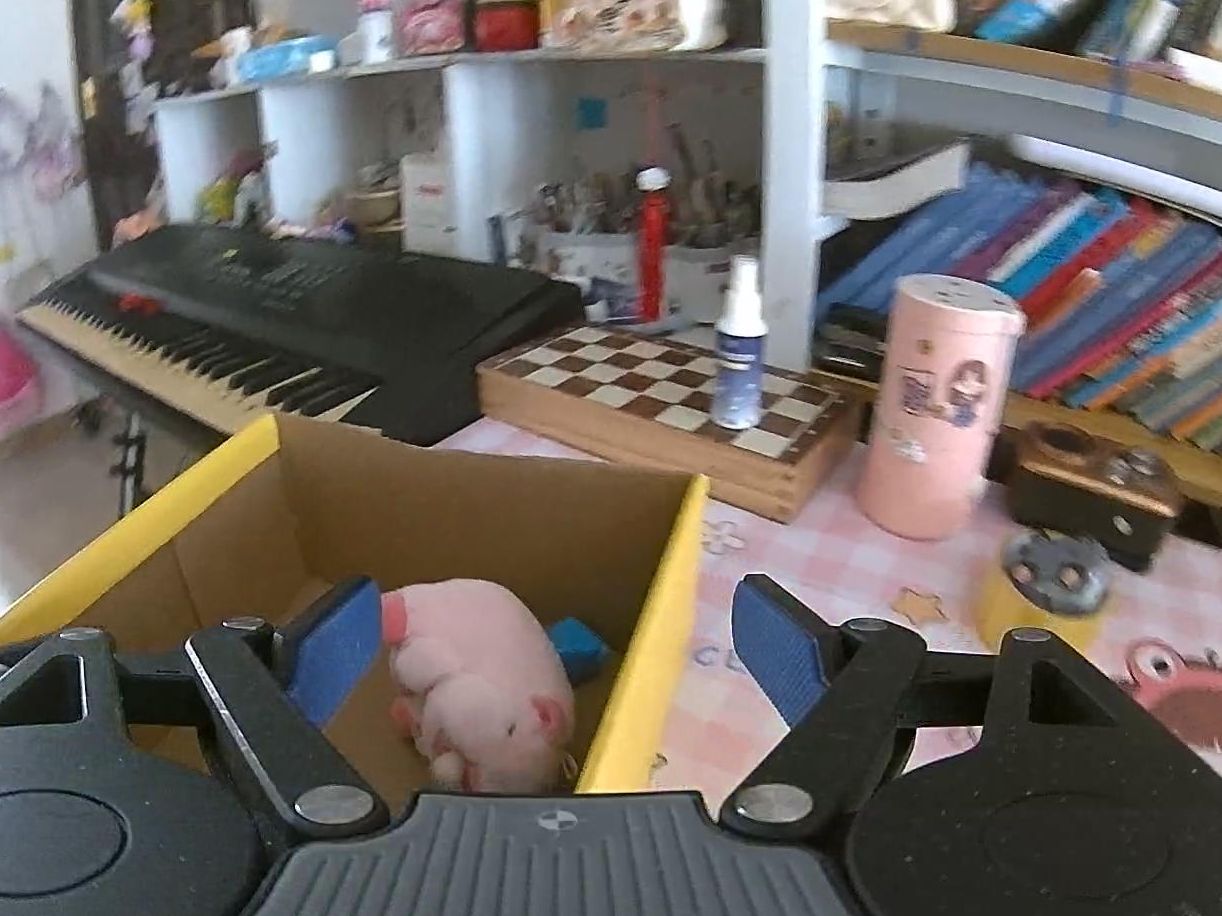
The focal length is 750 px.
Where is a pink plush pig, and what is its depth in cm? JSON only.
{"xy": [481, 676], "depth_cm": 27.6}
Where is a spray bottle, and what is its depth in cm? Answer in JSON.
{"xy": [741, 356], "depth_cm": 48.2}
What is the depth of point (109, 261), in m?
1.095
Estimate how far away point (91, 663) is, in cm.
7.2
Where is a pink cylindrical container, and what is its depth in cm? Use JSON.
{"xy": [941, 416], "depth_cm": 41.5}
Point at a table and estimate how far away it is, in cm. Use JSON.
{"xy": [791, 536], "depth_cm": 46.9}
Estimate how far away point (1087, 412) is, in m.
0.522
